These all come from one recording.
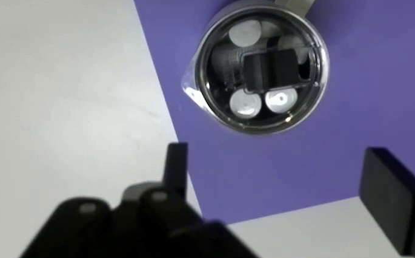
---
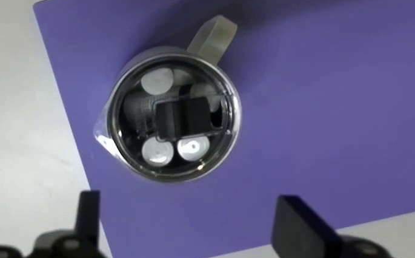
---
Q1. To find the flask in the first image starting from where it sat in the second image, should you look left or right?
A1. right

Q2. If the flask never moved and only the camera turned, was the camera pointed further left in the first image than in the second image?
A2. yes

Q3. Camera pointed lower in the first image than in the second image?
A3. yes

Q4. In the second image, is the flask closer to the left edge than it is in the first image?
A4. yes

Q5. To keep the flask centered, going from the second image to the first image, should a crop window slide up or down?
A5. up

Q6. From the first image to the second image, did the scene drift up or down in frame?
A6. down

